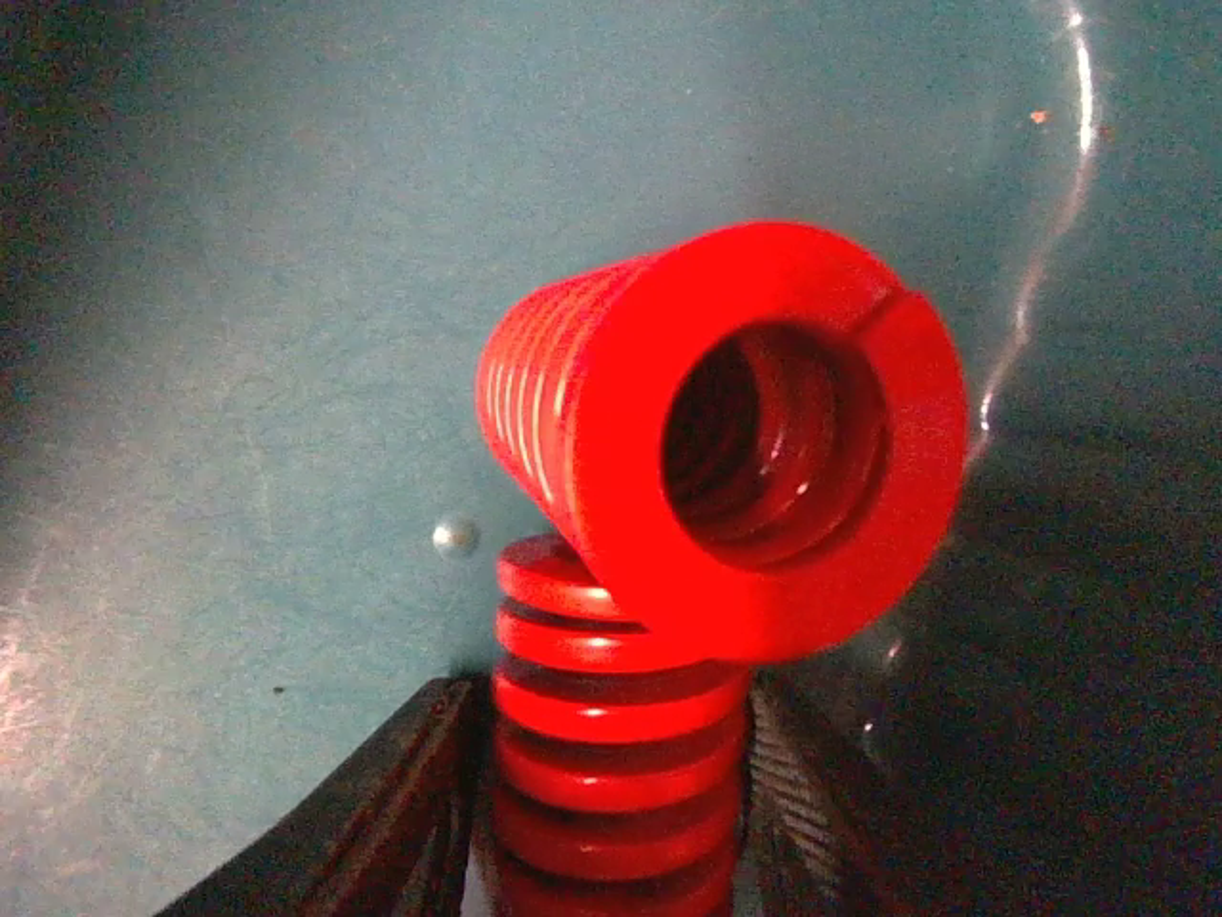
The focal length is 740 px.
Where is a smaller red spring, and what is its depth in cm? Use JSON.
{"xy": [621, 730], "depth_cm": 7.4}
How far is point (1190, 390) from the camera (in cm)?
8.8
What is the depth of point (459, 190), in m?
0.09
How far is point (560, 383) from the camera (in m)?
0.05
